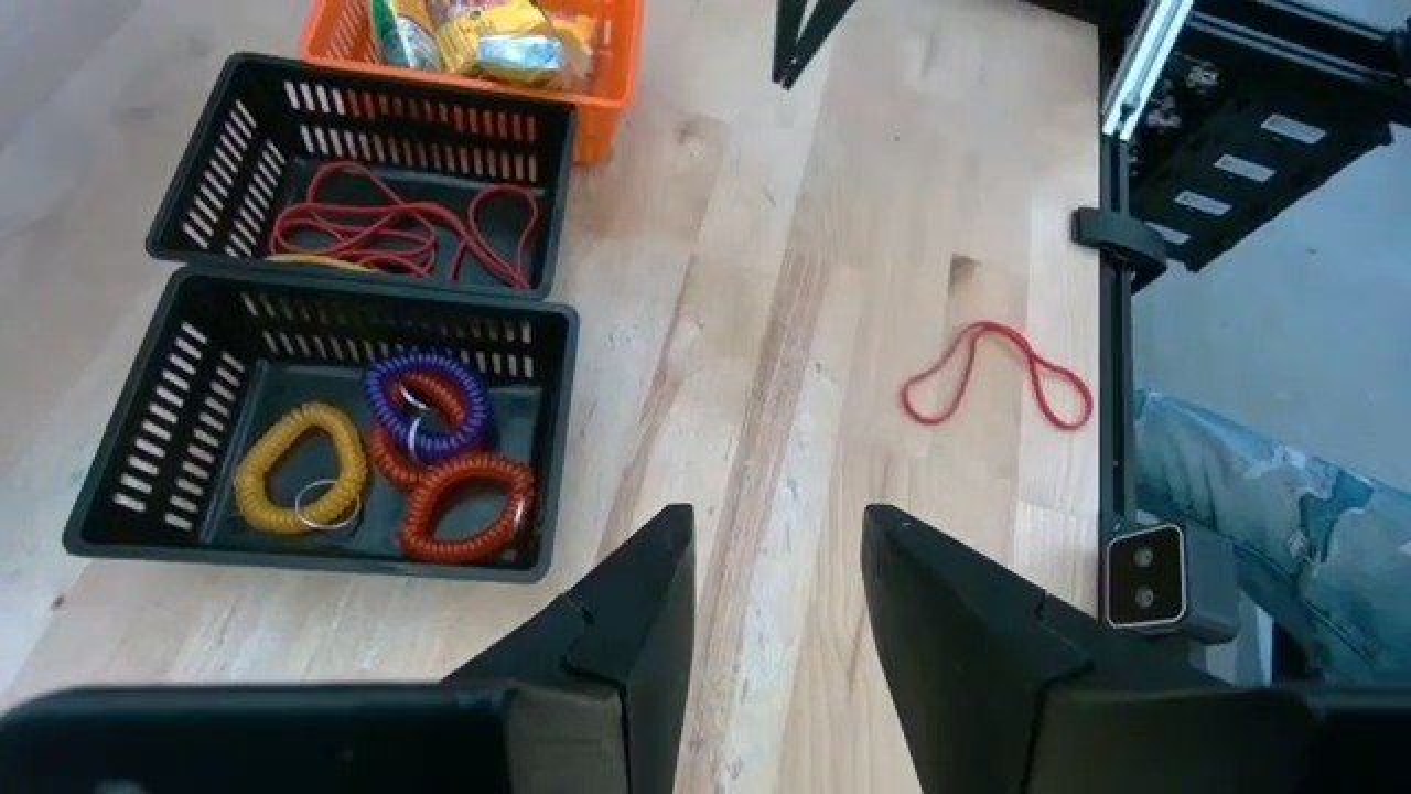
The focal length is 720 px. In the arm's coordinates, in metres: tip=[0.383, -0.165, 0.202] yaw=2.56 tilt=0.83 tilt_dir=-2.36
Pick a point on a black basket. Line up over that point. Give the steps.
Black basket: at (261, 342)
Spot straight below the gripper: (629, 667)
Offset right in the image ≈ -0.165 m
Offset up in the image ≈ 0.126 m
Image right, in the arm's axes = (cos(yaw), sin(yaw)) = (cos(2.56), sin(2.56)) = (-0.836, 0.549)
Image up, in the arm's axes = (-sin(yaw), cos(yaw)) = (-0.549, -0.836)
Move = offset right · image right + offset up · image up = -0.165 · (-0.836, 0.549) + 0.126 · (-0.549, -0.836) = (0.069, -0.196) m
New position = tip + move = (0.383, -0.165) + (0.069, -0.196) = (0.452, -0.361) m
Distance to move = √(0.069² + (-0.196)²) = 0.208 m
Lined up to begin with (within 0.02 m)? 0.208 ≥ 0.02, so no
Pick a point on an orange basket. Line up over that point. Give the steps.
Orange basket: at (336, 47)
Spot straight below the gripper: (629, 667)
Offset right in the image ≈ -0.159 m
Offset up in the image ≈ 0.273 m
Image right, in the arm's axes = (cos(yaw), sin(yaw)) = (cos(2.56), sin(2.56)) = (-0.836, 0.549)
Image up, in the arm's axes = (-sin(yaw), cos(yaw)) = (-0.549, -0.836)
Move = offset right · image right + offset up · image up = -0.159 · (-0.836, 0.549) + 0.273 · (-0.549, -0.836) = (-0.017, -0.316) m
New position = tip + move = (0.383, -0.165) + (-0.017, -0.316) = (0.366, -0.481) m
Distance to move = √((-0.017)² + (-0.316)²) = 0.316 m
Lined up to begin with (within 0.02 m)? 0.316 ≥ 0.02, so no
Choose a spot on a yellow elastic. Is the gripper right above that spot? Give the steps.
Yellow elastic: at (276, 519)
Spot straight below the gripper: (629, 667)
Offset right in the image ≈ -0.143 m
Offset up in the image ≈ 0.051 m
Image right, in the arm's axes = (cos(yaw), sin(yaw)) = (cos(2.56), sin(2.56)) = (-0.836, 0.549)
Image up, in the arm's axes = (-sin(yaw), cos(yaw)) = (-0.549, -0.836)
Move = offset right · image right + offset up · image up = -0.143 · (-0.836, 0.549) + 0.051 · (-0.549, -0.836) = (0.092, -0.121) m
New position = tip + move = (0.383, -0.165) + (0.092, -0.121) = (0.475, -0.286) m
Distance to move = √(0.092² + (-0.121)²) = 0.152 m
Lined up (within 0.02 m)? 0.152 ≥ 0.02, so no
